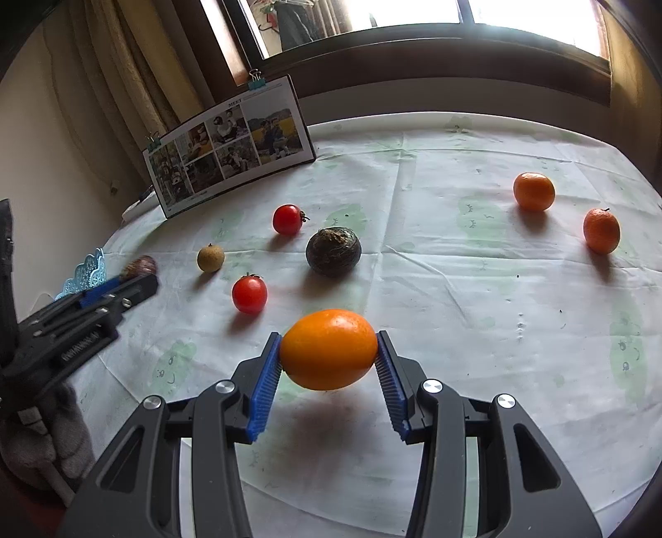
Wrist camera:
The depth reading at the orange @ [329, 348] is 98 millimeters.
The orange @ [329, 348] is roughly 42 millimeters across.
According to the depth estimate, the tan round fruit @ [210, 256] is 222 millimeters from the camera.
